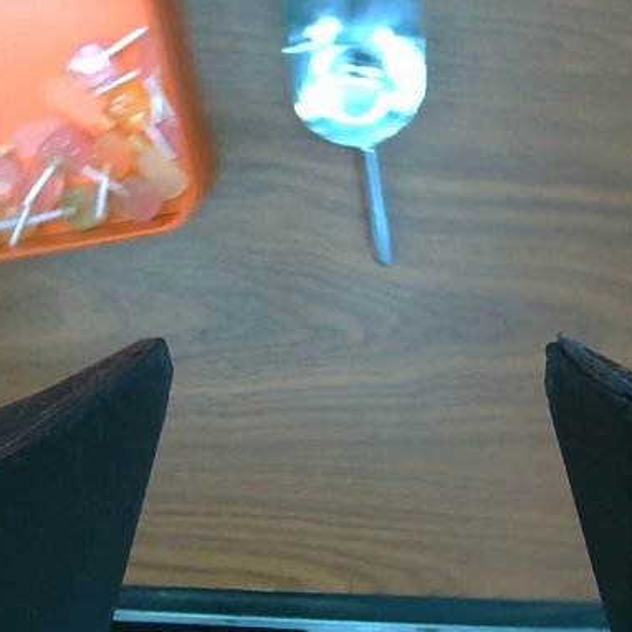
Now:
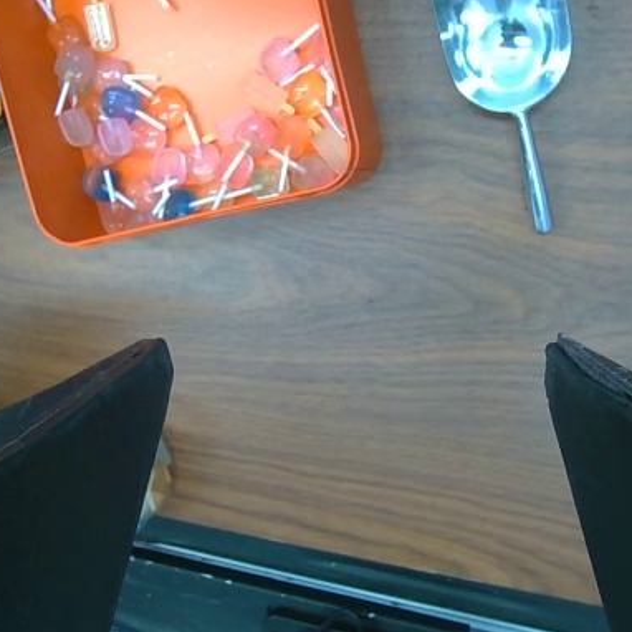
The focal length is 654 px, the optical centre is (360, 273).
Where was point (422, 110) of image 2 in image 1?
[261, 131]
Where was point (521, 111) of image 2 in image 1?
[369, 147]
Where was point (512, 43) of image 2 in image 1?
[360, 73]
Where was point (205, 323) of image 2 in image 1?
[5, 360]
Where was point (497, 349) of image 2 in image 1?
[336, 375]
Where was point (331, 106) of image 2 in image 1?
[159, 122]
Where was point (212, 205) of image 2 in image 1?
[12, 232]
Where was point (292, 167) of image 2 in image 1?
[111, 190]
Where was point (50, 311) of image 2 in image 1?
out of view
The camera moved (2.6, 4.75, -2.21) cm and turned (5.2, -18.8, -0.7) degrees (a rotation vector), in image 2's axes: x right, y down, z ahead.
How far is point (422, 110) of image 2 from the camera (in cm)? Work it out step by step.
Match in image 1: (261, 131)
Lens distortion: small
Corrected for the turn = (261, 131) rotated by (-5.2, 18.8, 0.7) degrees = (479, 192)
Parallax in y = 192 - 110 = 82 px
Pixels from centre = 192 - 273 = -81 px
Depth = (focal length · move down - pixels from centre · move ahead) / parallax = (654 · 4.75 - (-81) · (-2.21)) / 82 = (3106.5 - 179.01) / 82 = 2927.49 / 82 = 35.7 cm
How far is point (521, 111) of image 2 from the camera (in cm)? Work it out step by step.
Match in image 1: (369, 147)
Lens distortion: small
Corrected for the turn = (369, 147) rotated by (-5.2, 18.8, 0.7) degrees = (592, 204)
Parallax in y = 204 - 111 = 93 px
Pixels from centre = 204 - 273 = -69 px
Depth = (focal length · move down - pixels from centre · move ahead) / parallax = (654 · 4.75 - (-69) · (-2.21)) / 93 = (3106.5 - 152.49) / 93 = 2954.01 / 93 = 31.8 cm
